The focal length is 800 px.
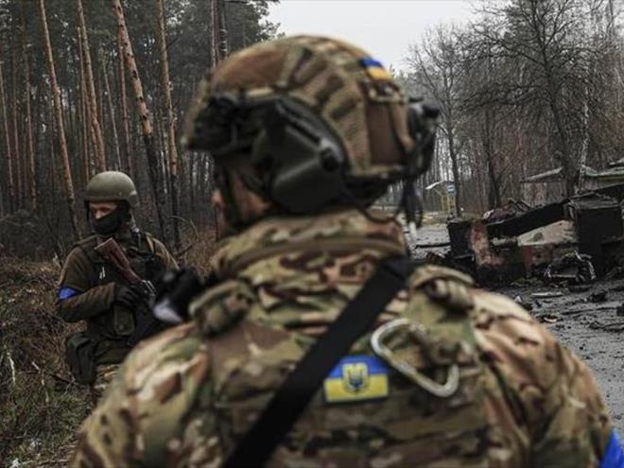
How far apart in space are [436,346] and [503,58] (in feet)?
99.9

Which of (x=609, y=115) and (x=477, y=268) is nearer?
(x=477, y=268)

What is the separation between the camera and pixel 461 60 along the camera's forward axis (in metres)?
30.9

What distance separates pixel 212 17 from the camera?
1186 inches

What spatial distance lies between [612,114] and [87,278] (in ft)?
106

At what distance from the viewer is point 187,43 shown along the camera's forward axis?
41.0 metres

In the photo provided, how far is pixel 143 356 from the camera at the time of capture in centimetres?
134

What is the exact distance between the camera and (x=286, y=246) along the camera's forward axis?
130 cm

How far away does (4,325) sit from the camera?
952 centimetres

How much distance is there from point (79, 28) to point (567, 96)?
1647 centimetres

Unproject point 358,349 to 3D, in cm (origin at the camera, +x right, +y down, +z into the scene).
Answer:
(7, 18, 126)

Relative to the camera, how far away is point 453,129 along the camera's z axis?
5346cm

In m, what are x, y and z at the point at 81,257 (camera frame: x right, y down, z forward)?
(-1.45, 0.15, 5.03)

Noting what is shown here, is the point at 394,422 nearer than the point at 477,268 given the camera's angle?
Yes

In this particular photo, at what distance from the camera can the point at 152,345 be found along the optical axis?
136 centimetres

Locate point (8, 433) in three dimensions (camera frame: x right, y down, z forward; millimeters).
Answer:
(-2288, 1502, 6016)

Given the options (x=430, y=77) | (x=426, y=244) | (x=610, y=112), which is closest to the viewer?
(x=426, y=244)

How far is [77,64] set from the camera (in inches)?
1537

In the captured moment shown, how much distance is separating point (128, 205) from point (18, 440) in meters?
2.22

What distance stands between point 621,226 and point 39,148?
100 feet

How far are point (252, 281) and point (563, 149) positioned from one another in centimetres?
2682

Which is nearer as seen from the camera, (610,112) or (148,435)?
(148,435)

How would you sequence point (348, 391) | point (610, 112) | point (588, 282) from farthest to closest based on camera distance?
point (610, 112) > point (588, 282) > point (348, 391)
